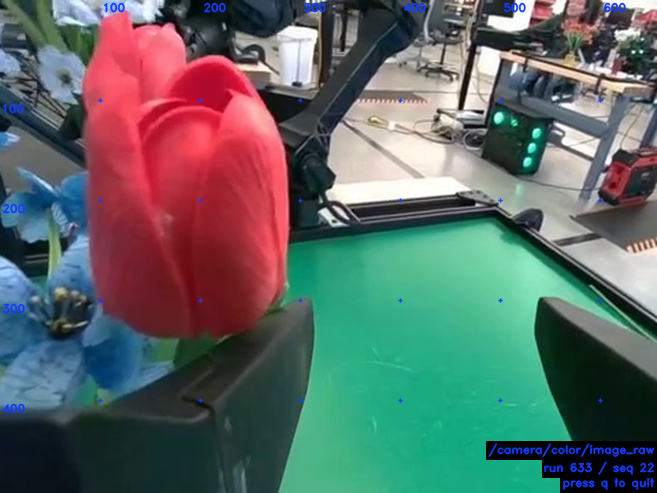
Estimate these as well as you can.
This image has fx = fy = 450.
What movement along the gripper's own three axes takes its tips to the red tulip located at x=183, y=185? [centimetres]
left by 4 centimetres, then up by 4 centimetres, then back by 3 centimetres
